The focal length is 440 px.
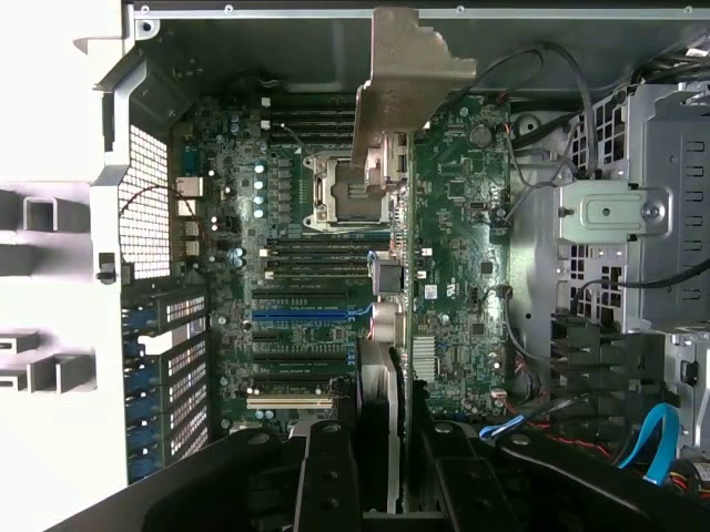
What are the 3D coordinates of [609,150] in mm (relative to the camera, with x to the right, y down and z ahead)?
(211, -100, 357)

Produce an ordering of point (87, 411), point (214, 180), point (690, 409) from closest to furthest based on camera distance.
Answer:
1. point (690, 409)
2. point (214, 180)
3. point (87, 411)

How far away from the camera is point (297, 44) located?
309 millimetres

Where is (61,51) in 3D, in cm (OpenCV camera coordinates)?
(-28.6, -21.5, 42.2)

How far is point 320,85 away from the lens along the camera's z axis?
1.301 feet

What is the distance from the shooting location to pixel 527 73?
1.186 feet

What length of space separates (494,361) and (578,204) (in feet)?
0.547

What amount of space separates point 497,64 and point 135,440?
1.228ft

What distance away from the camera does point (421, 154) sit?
0.409 meters

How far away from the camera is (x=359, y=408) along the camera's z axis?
0.125m

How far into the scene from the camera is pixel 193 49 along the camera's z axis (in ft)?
1.024

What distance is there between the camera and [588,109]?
326mm

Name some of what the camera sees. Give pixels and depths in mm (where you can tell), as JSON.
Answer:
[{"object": "gpu", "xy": [387, 300]}, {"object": "case wall", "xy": [279, 27], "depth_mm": 273}, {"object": "silver bracket", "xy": [402, 84]}, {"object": "processor socket", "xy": [338, 188], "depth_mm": 407}]

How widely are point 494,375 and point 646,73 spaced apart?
28.9cm

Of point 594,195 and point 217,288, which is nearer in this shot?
point 594,195

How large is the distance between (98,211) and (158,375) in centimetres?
12.0

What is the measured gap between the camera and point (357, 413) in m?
0.123

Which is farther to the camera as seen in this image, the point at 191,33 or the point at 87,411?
the point at 87,411
